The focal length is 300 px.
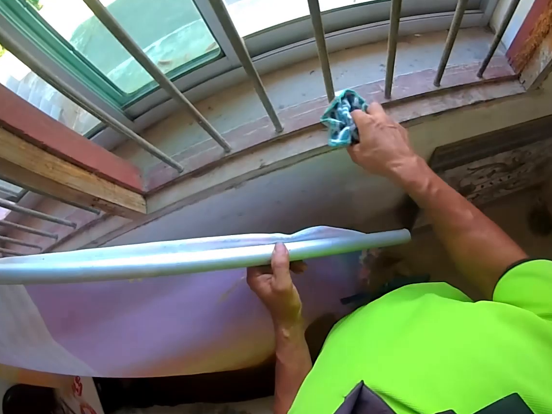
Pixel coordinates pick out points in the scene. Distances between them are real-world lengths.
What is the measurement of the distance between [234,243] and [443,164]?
662mm

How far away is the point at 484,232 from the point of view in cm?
31.8

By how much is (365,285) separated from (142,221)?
0.504 m

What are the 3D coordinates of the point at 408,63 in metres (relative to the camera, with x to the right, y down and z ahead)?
(0.269, -0.314, 0.543)

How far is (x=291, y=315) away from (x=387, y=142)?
11.24 inches

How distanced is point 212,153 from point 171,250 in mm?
228

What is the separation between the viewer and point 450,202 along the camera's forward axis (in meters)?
0.347

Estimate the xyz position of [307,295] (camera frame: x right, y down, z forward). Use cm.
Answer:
(10.6, 31.7, 104.2)

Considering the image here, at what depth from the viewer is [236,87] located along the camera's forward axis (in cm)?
62.3

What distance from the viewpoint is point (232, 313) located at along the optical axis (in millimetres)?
635

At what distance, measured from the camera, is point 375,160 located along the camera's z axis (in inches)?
15.79

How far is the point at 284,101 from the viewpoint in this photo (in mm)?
592

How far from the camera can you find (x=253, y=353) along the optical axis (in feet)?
3.122

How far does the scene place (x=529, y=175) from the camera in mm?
977

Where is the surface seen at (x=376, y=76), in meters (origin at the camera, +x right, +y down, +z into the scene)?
(0.190, -0.266, 0.537)

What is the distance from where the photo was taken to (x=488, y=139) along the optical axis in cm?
66.3
